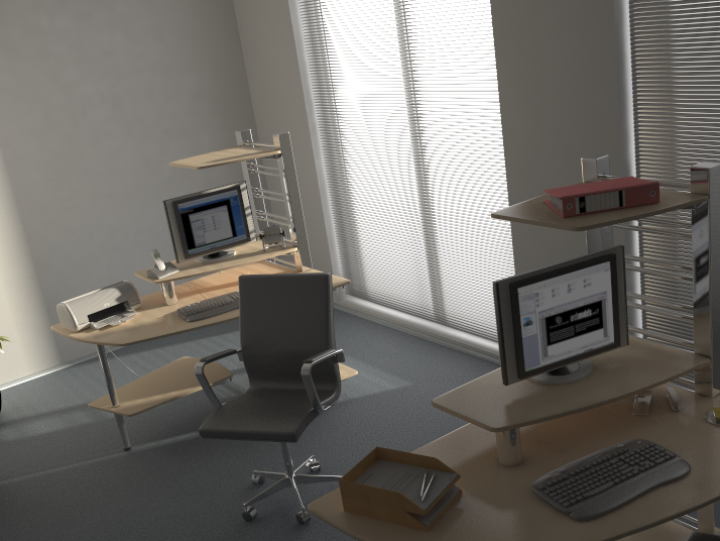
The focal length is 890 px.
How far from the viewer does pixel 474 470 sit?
2.93m

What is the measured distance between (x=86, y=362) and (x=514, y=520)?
15.3 feet

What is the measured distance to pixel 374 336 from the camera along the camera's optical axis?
20.5 ft

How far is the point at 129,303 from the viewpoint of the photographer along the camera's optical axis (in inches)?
202

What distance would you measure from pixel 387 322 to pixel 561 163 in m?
2.16

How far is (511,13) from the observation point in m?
4.61

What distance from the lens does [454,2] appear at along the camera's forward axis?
16.5 feet

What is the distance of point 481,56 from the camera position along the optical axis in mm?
5146

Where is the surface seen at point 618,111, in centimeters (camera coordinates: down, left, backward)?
(-74, -121, -424)

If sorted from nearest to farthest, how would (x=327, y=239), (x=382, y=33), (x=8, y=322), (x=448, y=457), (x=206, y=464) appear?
(x=448, y=457) → (x=206, y=464) → (x=382, y=33) → (x=8, y=322) → (x=327, y=239)

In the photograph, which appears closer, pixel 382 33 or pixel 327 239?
pixel 382 33

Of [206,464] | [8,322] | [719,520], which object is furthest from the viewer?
[8,322]

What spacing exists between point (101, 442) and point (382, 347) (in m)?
1.92

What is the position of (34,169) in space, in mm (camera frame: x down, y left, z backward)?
(-700, 2255, -6244)

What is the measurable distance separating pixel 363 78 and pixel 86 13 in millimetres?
2020

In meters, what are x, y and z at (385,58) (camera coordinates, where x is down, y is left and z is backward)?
(-1.33, -0.16, -5.68)

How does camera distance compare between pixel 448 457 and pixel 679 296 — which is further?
pixel 679 296

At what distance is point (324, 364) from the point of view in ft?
13.9

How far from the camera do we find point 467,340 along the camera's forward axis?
578 centimetres

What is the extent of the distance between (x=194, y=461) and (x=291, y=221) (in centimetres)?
151

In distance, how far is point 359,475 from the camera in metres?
2.87

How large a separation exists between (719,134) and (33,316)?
15.4ft

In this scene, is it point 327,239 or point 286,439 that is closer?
point 286,439
